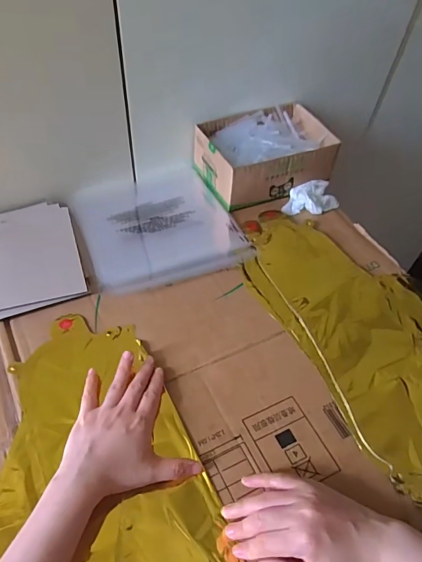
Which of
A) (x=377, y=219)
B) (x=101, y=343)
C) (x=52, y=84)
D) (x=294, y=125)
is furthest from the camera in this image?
(x=377, y=219)

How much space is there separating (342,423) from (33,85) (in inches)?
23.54

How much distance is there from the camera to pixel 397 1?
0.693 metres

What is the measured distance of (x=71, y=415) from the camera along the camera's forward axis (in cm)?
40.3

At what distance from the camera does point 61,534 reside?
0.292 m

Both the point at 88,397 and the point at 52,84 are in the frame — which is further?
the point at 52,84

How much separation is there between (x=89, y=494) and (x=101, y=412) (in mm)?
86

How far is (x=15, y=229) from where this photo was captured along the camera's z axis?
0.565 metres

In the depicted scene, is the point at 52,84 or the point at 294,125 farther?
the point at 294,125

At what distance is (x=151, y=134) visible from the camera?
27.79 inches

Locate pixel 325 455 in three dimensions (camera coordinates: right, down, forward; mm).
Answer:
(119, 183, 397)

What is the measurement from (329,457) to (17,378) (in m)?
0.346

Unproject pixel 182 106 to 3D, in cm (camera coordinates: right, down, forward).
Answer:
(-4.9, -27.8, 72.0)

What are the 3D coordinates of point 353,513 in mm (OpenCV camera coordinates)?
(125, 205, 329)

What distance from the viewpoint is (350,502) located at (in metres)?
0.343

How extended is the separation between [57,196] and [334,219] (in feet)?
1.411

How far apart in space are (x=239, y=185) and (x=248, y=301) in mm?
179

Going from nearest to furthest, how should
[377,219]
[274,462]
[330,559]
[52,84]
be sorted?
[330,559] < [274,462] < [52,84] < [377,219]

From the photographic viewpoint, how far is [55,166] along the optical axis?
64.8cm

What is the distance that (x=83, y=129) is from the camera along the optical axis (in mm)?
643

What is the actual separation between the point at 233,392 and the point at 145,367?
0.101 meters

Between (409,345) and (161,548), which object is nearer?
(161,548)

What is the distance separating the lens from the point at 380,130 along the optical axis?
1.543 meters
